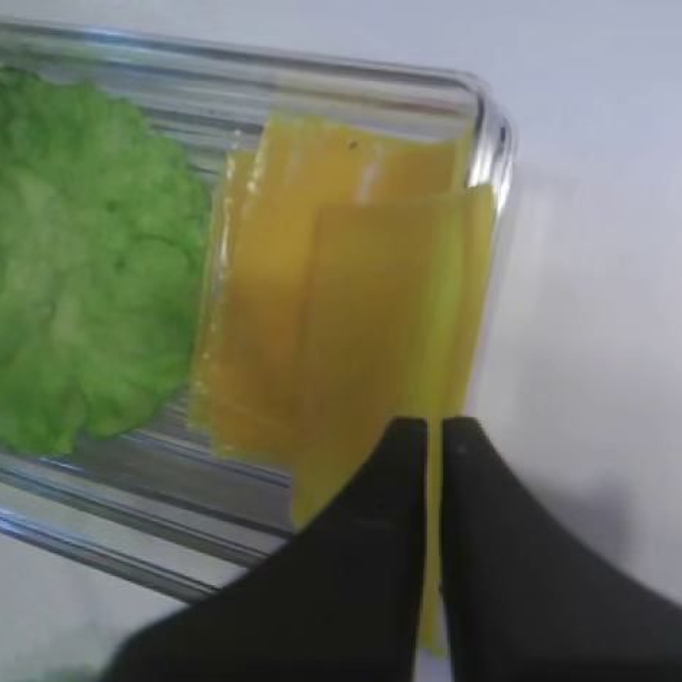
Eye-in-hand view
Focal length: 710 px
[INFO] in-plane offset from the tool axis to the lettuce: Left by 10.8 centimeters, up by 2.1 centimeters.
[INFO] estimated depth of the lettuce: 22.4 centimeters.
